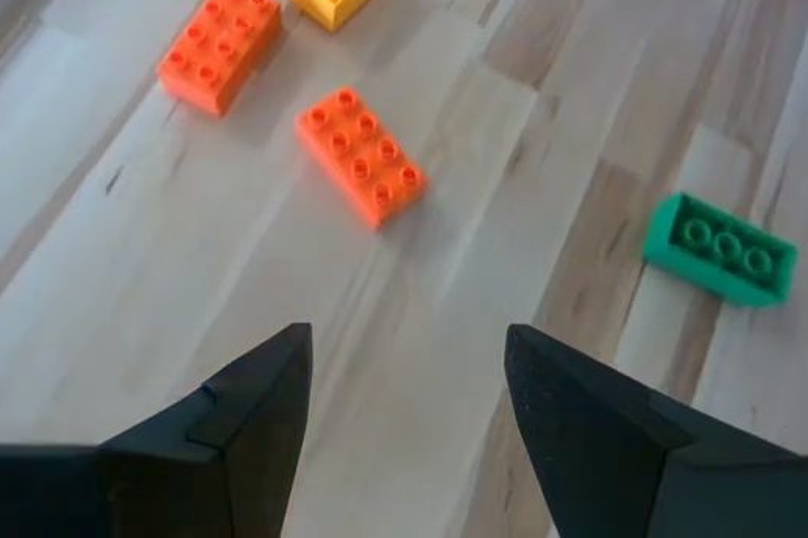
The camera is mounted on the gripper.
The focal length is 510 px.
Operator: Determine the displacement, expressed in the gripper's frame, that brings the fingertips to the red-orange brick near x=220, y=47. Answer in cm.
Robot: 8.3 cm to the left / 7.0 cm up / 16.5 cm forward
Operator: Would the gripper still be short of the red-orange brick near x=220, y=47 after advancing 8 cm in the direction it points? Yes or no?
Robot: yes
